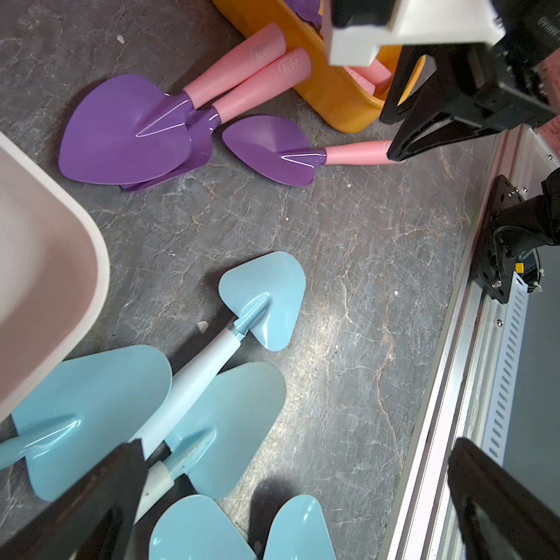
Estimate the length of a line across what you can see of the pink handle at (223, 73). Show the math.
Actual size ≈ 9.9 cm
Edges: (189, 97), (282, 35)
Apparent size = √((282 - 189)² + (97 - 35)²) = 112 px
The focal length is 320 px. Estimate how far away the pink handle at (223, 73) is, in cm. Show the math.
Distance from the camera = focal length · actual size / apparent size = 320 · 9.9 / 112 = 28.3 cm
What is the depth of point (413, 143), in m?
0.255
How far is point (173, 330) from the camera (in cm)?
23.9
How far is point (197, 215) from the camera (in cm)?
26.8
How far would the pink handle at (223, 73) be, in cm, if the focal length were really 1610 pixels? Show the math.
Distance from the camera = focal length · actual size / apparent size = 1610 · 9.9 / 112 = 142.3 cm
